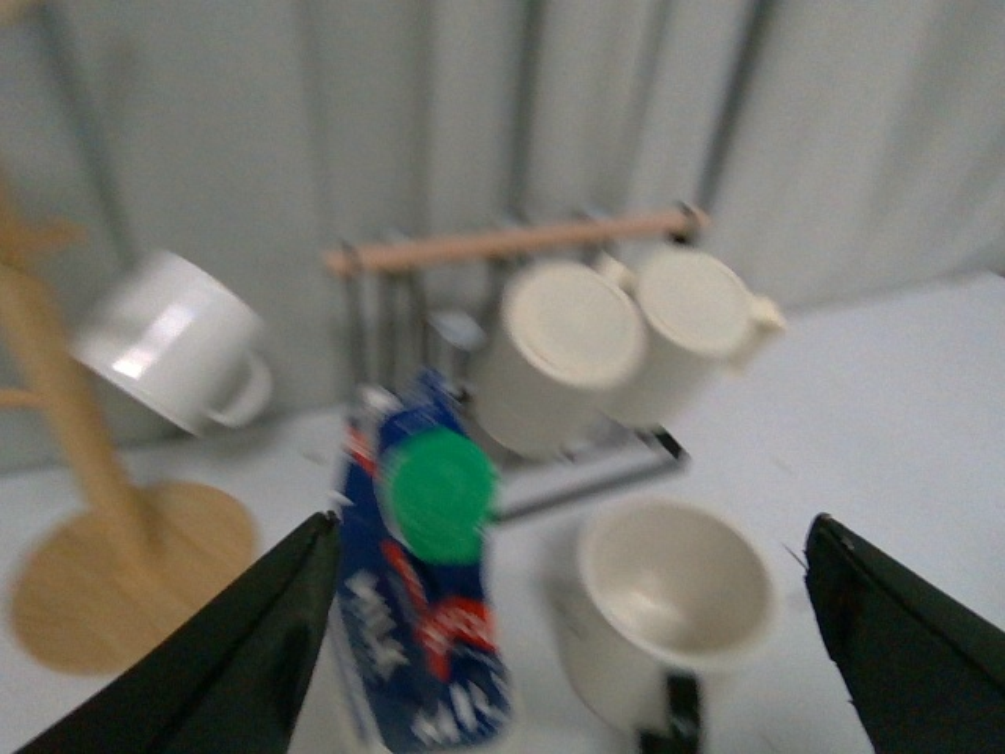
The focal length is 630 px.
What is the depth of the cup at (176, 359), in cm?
28.8
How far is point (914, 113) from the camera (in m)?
0.507
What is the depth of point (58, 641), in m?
0.307
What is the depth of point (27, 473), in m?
0.394
